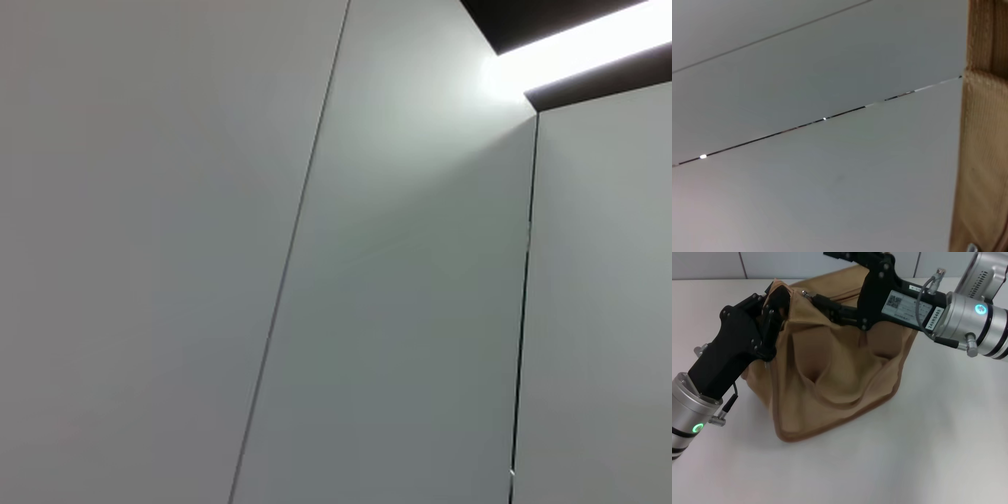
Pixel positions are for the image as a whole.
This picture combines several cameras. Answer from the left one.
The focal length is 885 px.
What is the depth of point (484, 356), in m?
0.97
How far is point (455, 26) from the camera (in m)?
1.07
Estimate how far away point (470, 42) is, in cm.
109.5
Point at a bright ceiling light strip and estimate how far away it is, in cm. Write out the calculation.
Position in the image: (628, 22)
Endpoints: (647, 0), (663, 44)
Size in pixels = sqrt((663 - 647)**2 + (44 - 0)**2) = 47 px
Physical size ~ 16.2 cm
Depth = focal length * physical size / size in pixels = 885 * 16.2 / 47 = 305.0 cm
